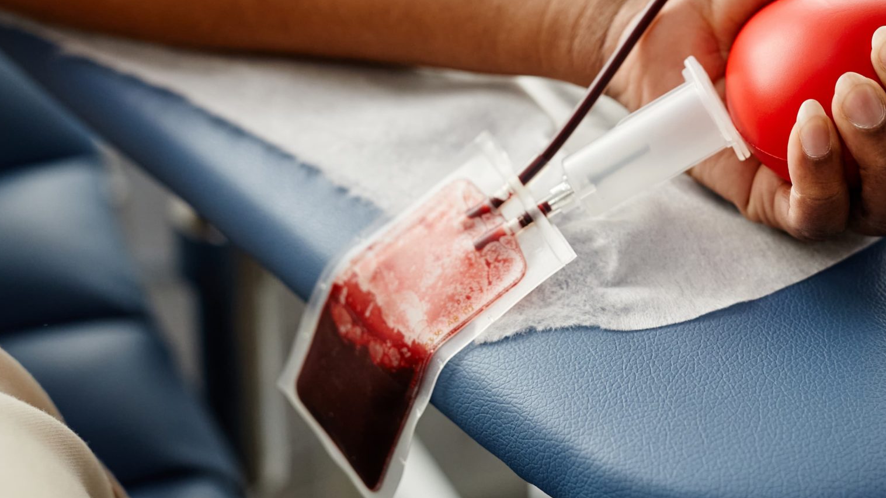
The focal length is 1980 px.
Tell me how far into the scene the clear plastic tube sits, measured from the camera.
Depth: 64.9 centimeters.
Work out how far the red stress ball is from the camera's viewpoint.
It's about 62.0 centimeters away.
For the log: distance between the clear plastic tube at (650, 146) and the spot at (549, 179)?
That's roughly 4.1 centimeters.
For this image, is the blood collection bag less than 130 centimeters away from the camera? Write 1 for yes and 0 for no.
1
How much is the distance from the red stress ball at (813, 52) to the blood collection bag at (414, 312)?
My estimate is 15.0 centimeters.
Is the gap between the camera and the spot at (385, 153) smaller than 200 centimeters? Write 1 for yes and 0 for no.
1
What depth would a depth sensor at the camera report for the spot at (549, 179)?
Roughly 67.0 centimeters from the viewpoint.
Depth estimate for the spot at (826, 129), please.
I'd estimate 60.7 centimeters.
